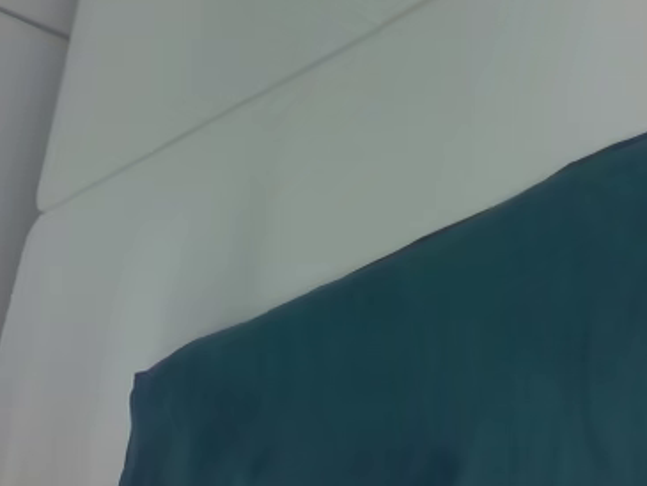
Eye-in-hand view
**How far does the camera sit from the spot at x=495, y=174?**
Around 44.8 cm.

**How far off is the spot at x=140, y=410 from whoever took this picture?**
Around 63.5 cm.

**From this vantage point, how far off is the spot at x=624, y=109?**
Around 40.0 cm.

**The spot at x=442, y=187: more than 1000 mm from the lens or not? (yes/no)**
No.

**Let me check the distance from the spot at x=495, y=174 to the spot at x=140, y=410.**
Around 28.8 cm.

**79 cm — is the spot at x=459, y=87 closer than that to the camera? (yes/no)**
Yes.

